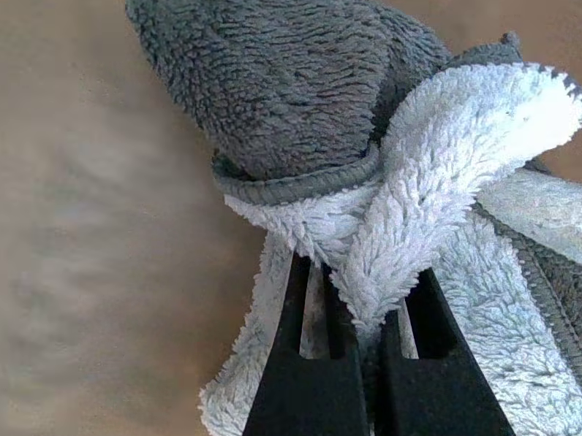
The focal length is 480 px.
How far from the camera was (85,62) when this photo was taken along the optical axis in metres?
0.142

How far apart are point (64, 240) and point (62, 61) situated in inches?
2.10

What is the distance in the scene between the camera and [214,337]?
0.154 m

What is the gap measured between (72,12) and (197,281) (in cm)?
8.7

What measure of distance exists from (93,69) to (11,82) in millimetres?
22

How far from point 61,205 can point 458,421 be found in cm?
12.7

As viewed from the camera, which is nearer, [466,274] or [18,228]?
[466,274]

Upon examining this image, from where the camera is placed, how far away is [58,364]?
0.156 m

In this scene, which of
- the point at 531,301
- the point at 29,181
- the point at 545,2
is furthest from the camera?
the point at 545,2

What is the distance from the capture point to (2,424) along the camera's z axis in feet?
0.492

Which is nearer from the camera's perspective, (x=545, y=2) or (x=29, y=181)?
(x=29, y=181)

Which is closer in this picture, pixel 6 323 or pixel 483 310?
pixel 483 310

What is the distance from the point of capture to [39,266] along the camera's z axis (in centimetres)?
15.0

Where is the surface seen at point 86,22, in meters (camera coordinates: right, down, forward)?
(-0.059, -0.056, 0.141)

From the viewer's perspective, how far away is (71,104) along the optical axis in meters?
0.142

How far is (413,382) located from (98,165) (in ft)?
0.372

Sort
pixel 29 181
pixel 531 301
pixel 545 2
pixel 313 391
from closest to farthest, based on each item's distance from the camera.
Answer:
pixel 313 391 → pixel 531 301 → pixel 29 181 → pixel 545 2

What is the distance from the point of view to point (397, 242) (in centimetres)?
9.6

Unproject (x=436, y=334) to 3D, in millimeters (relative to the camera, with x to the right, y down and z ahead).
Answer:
(29, 23, 92)

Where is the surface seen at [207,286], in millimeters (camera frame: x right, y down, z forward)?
(-27, 23, 158)

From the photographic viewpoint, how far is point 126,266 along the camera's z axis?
0.516ft

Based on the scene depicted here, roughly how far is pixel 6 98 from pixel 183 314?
81 mm

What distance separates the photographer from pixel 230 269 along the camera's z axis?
157 mm
